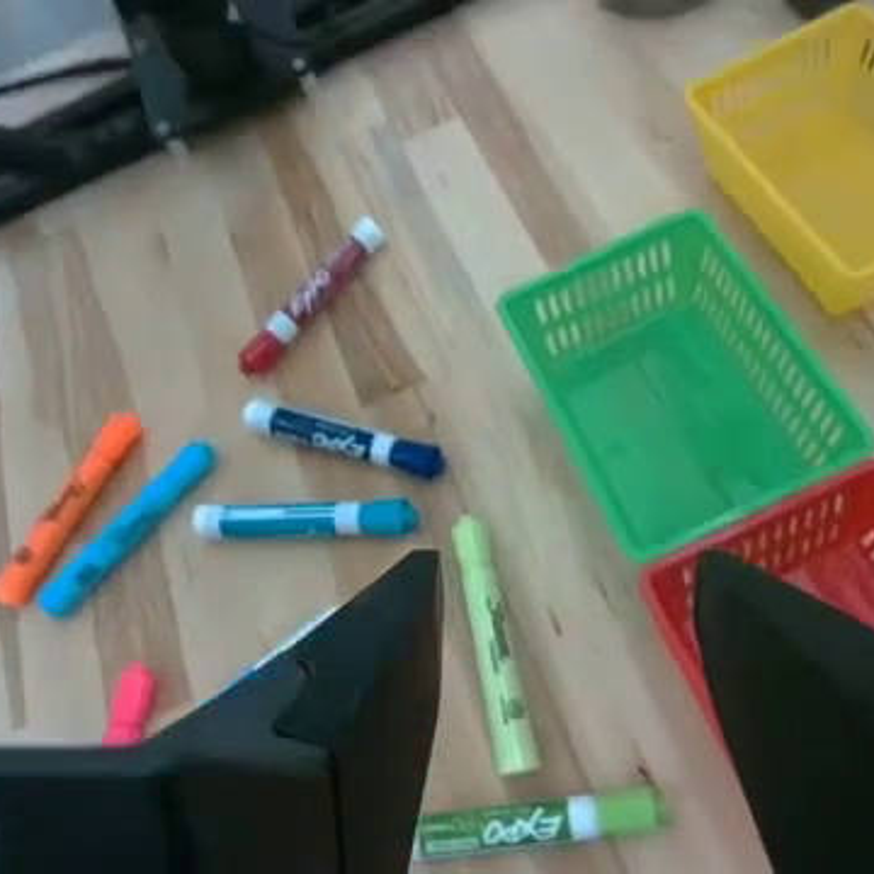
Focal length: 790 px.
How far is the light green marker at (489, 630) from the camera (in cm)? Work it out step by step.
Real size ≈ 12.0 cm
Edges: (465, 515), (520, 774)
Size in the image = √((520 - 465)² + (774 - 515)²) = 265 px
Distance from the camera = focal length · real size / size in the image = 790 · 12.0 / 265 = 35.8 cm
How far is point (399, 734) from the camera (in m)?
0.078
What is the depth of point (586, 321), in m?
0.417
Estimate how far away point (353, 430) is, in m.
0.420
